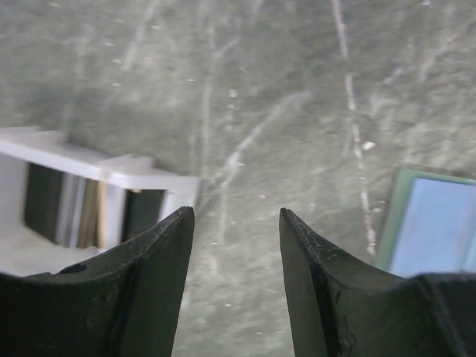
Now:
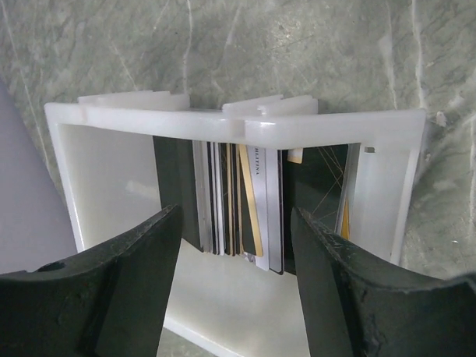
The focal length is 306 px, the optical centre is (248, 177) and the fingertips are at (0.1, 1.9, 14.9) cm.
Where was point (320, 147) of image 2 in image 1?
[149, 189]
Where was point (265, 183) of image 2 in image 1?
[115, 202]
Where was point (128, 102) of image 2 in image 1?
[27, 140]
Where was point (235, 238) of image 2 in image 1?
[86, 237]
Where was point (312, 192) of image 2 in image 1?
[141, 212]
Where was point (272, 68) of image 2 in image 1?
[130, 133]
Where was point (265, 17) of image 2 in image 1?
[130, 103]
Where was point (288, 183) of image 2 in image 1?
[130, 204]
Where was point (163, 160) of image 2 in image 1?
[35, 180]
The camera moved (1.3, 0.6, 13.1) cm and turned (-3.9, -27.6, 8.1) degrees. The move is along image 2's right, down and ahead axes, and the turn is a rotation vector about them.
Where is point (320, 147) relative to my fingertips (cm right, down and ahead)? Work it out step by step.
In image 1: (149, 189)
Lens distortion: small, but the point shifts too little to triangulate reliably
Depth ≈ 15.7 cm
Right of the camera = (x − centre x) × depth ÷ focal length = (320 − 248) × 15.7 ÷ 306 = 3.7 cm
Down from the camera = (y − centre y) × depth ÷ focal length = (147 − 177) × 15.7 ÷ 306 = -1.5 cm
From the fingertips = (right, down, depth) − fingertips = (3.7, -1.5, 15.7) − (0.1, 1.9, 14.9) = (3.6, -3.4, 0.8) cm
Between the fingers? no
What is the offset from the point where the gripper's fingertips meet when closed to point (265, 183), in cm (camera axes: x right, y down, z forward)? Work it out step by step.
In image 1: (115, 202)
Lens distortion: small
Corrected for the turn = (115, 202) rotated by (3.9, 27.6, -8.1) degrees = (273, 187)
Disparity in x = 273 − 265 = 8 px, too small to triangulate
Depth ≈ 17.1 cm
Right of the camera = (x − centre x) × depth ÷ focal length = (265 − 248) × 17.1 ÷ 306 = 1.0 cm
Down from the camera = (y − centre y) × depth ÷ focal length = (183 − 177) × 17.1 ÷ 306 = 0.3 cm
From the fingertips = (right, down, depth) − fingertips = (1.0, 0.3, 17.1) − (0.1, 1.9, 14.9) = (0.9, -1.6, 2.2) cm
Between the fingers? no
